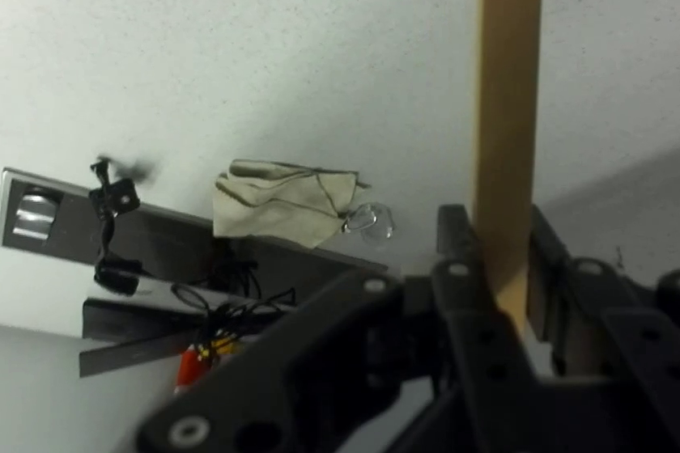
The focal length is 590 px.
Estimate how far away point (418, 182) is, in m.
0.623
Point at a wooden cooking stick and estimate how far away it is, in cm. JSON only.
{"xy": [505, 208], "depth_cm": 14.6}
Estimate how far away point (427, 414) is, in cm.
9.1
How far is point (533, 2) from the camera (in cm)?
12.9
